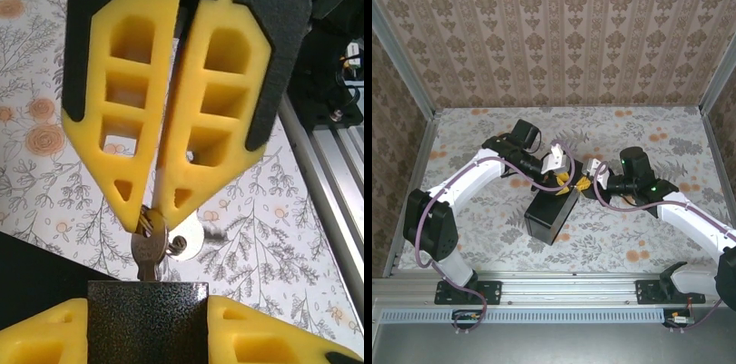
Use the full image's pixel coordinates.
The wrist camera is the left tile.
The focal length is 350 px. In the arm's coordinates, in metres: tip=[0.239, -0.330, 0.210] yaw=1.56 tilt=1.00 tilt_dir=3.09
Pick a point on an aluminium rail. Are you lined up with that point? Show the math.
Aluminium rail: pixel (363, 195)
Going straight down, the gripper lands at: (146, 315)
Error right in the picture ≈ 0.235 m
Error up in the picture ≈ 0.155 m
Picture right, in the arm's axes = (cos(yaw), sin(yaw)) = (cos(1.56), sin(1.56)) = (0.011, 1.000)
Picture up, in the arm's axes = (-sin(yaw), cos(yaw)) = (-1.000, 0.011)
Move = error right * picture right + error up * picture up = 0.235 * (0.011, 1.000) + 0.155 * (-1.000, 0.011) = (-0.152, 0.237) m
Goal = tip + move = (0.239, -0.330) + (-0.152, 0.237) = (0.087, -0.093) m
Distance to move = sqrt((-0.152)^2 + 0.237^2) = 0.282 m
Lined up (within 0.02 m)? 0.282 >= 0.02, so no
